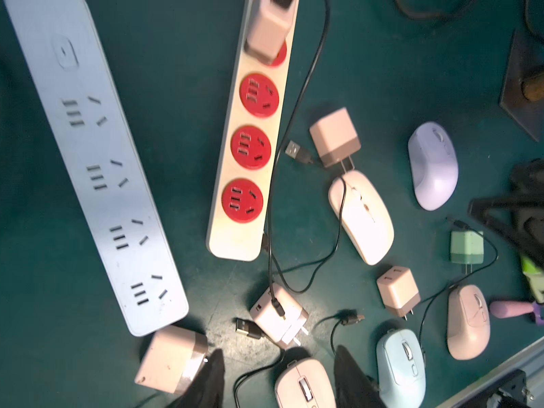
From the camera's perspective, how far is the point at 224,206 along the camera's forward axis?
0.195 meters

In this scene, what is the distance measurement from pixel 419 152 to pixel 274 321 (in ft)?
0.863

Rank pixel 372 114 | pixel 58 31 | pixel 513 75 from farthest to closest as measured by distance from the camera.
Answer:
pixel 513 75 → pixel 372 114 → pixel 58 31

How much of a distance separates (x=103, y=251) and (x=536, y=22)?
0.750 meters

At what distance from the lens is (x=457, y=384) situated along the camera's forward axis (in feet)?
1.086

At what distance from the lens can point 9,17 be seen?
0.158 m

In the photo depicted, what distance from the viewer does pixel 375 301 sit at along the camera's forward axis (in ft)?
0.924

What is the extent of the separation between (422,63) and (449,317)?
0.347 meters

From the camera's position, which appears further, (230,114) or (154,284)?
(230,114)

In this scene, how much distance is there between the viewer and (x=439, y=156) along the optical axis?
0.289 m

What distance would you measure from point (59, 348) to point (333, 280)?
0.253 meters

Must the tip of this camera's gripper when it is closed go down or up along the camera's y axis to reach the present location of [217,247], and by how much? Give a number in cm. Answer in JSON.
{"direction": "up", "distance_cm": 2.2}

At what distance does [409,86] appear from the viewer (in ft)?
1.036

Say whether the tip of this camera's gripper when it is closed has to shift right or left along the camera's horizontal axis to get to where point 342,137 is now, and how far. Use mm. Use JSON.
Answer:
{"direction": "right", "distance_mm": 72}

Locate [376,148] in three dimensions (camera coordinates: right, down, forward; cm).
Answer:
(13.4, -6.5, 29.2)

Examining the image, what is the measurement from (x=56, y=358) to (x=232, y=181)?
0.613ft

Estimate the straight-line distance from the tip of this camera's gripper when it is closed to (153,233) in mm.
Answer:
131

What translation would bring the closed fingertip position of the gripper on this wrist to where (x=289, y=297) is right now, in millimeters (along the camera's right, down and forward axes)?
(14, 28, 123)

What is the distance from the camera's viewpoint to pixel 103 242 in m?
0.165

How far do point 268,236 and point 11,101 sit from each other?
0.713 ft

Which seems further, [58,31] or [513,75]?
[513,75]

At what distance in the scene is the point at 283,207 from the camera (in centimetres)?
24.4

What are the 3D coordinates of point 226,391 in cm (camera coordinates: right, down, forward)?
(-4.5, 17.3, 21.4)

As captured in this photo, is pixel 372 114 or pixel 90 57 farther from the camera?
pixel 372 114

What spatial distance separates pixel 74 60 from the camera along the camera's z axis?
0.167 m

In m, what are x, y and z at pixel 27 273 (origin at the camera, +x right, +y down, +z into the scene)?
(-0.181, 0.048, 0.171)

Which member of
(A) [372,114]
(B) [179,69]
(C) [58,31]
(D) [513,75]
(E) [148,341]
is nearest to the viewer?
(C) [58,31]
